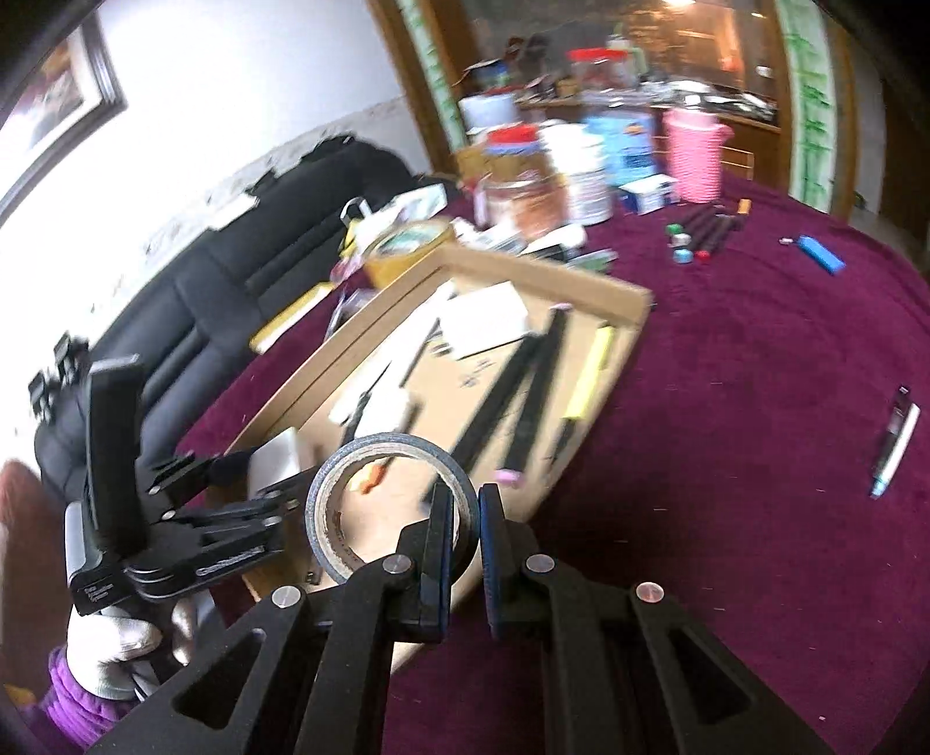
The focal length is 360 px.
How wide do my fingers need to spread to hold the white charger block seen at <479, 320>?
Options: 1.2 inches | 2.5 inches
2.5 inches
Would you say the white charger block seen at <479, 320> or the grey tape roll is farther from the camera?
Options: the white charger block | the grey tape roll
the white charger block
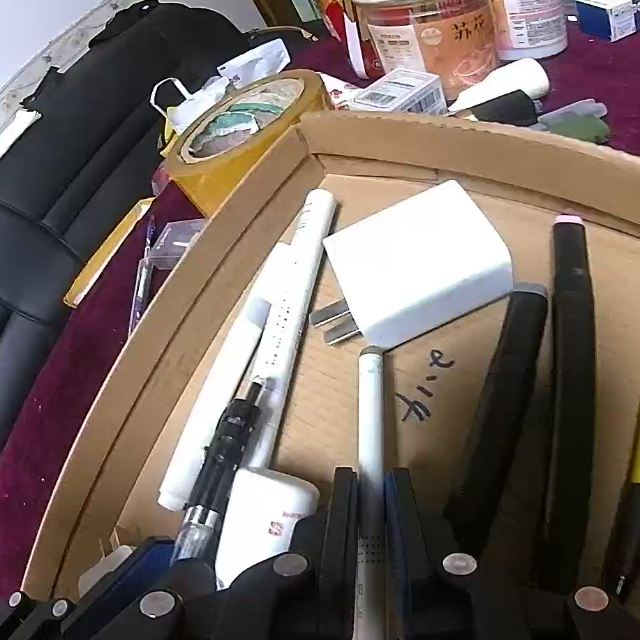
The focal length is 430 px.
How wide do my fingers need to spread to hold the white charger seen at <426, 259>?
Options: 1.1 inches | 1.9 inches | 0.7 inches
1.9 inches
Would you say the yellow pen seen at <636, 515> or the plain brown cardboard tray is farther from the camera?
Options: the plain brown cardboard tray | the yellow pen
the plain brown cardboard tray
